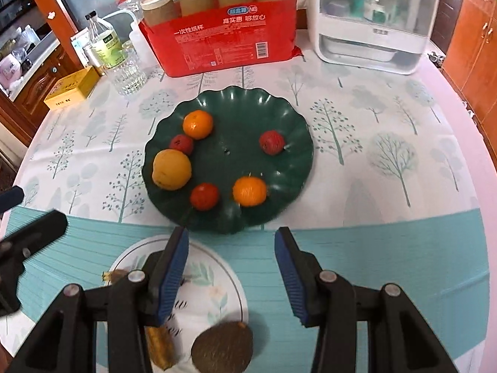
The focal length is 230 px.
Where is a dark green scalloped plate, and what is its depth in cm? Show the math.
Pixel: (290, 125)
Endpoints: (145, 186), (310, 132)
Apparent size = sqrt((310 - 145)**2 + (186 - 132)**2) = 174 px
True size ~ 23.9 cm
Distance from the camera = focal length * true size / apparent size = 230 * 23.9 / 174 = 31.6 cm
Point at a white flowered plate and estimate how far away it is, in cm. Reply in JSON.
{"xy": [227, 274], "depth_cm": 24.9}
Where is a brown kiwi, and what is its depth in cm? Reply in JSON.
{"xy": [223, 347], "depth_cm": 16.4}
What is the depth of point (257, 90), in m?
0.351
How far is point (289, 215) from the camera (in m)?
0.272
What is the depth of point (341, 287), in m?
0.067
